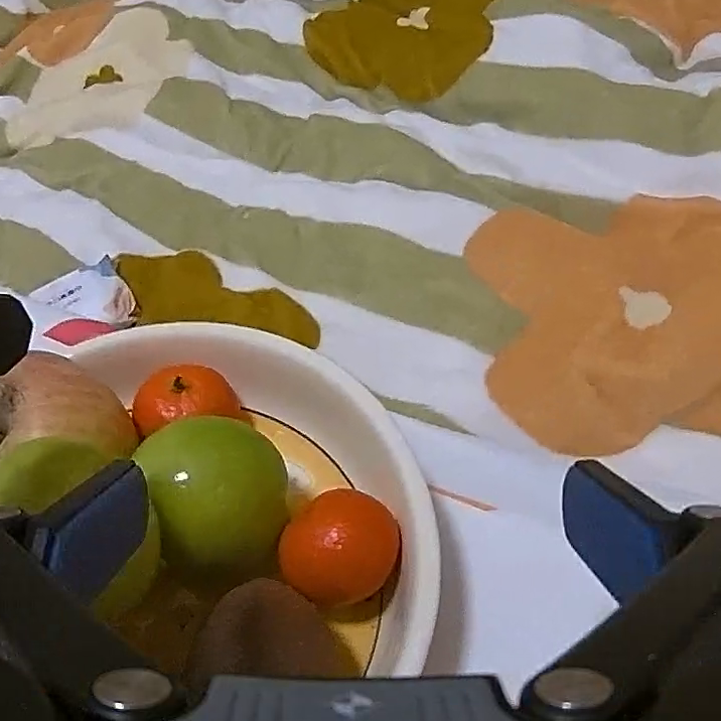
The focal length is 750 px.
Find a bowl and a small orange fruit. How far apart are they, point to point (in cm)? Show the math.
Bowl: pixel (334, 435), depth ≈ 25.9 cm
Small orange fruit: pixel (339, 544), depth ≈ 21.0 cm
Gap in the image plane ≈ 2.3 cm
Depth gap = 25.9 - 21.0 = 4.9 cm
Total distance = √(gap in the image plane² + depth gap²) = √(2.3² + 4.9²) = 5.4 cm
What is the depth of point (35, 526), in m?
0.10
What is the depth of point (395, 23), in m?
0.84
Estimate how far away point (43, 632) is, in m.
0.07
